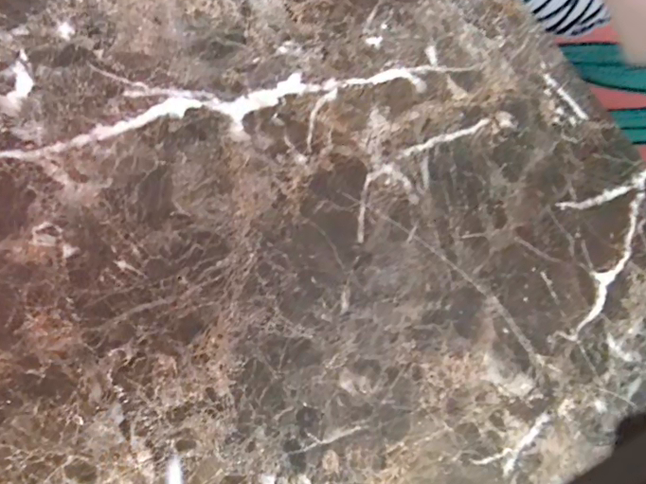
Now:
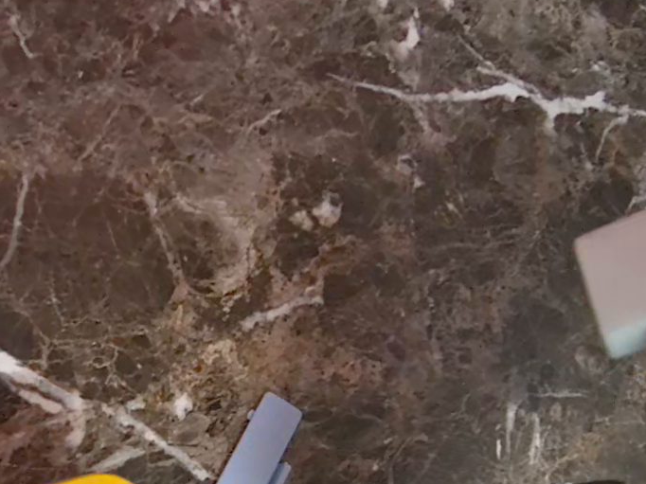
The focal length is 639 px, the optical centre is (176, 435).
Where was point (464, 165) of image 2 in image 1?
[131, 209]
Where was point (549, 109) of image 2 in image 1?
[233, 111]
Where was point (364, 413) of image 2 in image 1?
out of view
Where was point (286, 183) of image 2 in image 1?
out of view
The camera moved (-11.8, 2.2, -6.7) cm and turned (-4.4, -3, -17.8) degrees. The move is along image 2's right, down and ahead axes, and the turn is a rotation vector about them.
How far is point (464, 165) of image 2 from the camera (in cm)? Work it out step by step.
In image 1: (131, 209)
Lens distortion: small, but non-square pixels can throw off triangulation
Depth by eye ~ 31.7 cm
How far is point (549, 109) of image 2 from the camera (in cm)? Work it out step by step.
In image 1: (233, 111)
Lens distortion: small, but non-square pixels can throw off triangulation
Depth by eye ~ 35.1 cm
